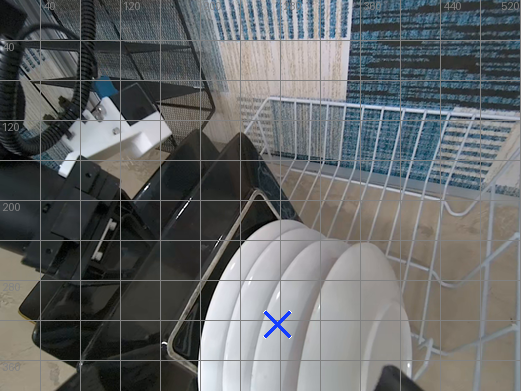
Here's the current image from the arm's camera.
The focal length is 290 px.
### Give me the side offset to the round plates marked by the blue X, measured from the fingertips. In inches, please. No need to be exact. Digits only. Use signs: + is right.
+1

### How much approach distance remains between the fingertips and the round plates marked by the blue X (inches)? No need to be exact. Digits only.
3

